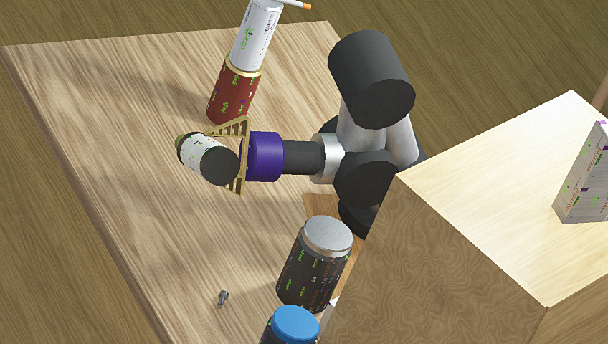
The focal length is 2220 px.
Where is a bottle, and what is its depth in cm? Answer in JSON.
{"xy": [207, 158], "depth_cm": 328.6}
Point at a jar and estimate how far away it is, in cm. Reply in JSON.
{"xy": [315, 264], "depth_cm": 331.8}
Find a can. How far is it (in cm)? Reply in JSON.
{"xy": [232, 93], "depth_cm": 361.3}
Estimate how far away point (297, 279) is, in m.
3.347
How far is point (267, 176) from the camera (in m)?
3.395
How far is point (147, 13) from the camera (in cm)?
544.0
